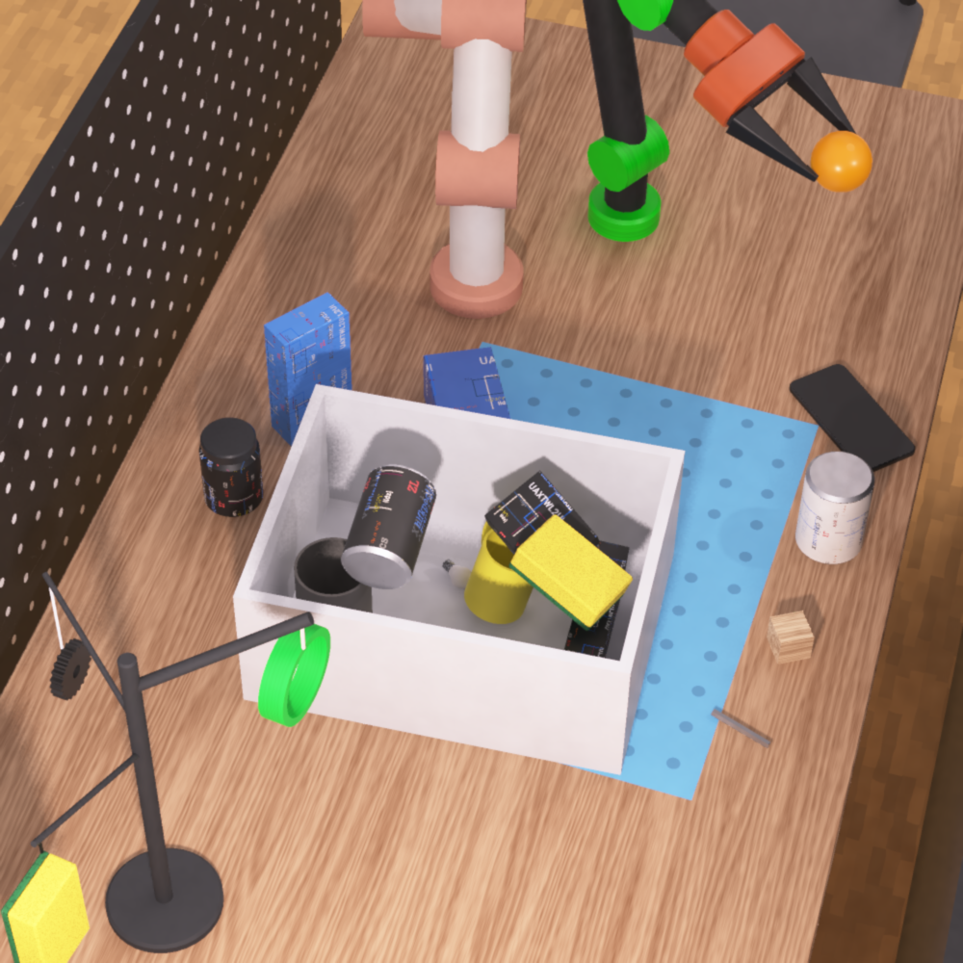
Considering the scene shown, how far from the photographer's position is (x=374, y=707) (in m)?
2.514

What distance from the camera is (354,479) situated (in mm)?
2707

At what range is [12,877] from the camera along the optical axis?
241.2 cm

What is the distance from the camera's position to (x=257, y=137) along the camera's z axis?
10.397 ft

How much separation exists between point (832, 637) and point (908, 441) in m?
0.300

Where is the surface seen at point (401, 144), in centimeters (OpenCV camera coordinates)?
(-10.3, -43.1, 314.5)

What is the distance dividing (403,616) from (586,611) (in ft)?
0.832

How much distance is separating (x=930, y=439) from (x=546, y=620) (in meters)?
1.399

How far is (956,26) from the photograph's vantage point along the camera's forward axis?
4.548 metres

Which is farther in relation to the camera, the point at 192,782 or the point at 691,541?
the point at 691,541

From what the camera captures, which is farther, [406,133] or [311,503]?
[406,133]

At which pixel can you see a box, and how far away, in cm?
[305, 359], 271.1 cm

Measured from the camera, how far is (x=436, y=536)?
2.705 metres

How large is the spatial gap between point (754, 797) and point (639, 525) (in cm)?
33.7

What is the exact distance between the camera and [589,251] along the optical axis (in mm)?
3017

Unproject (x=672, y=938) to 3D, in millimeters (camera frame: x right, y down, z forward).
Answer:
(185, 442, 2376)

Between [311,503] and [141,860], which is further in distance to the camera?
[311,503]

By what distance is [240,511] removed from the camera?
2.713 metres
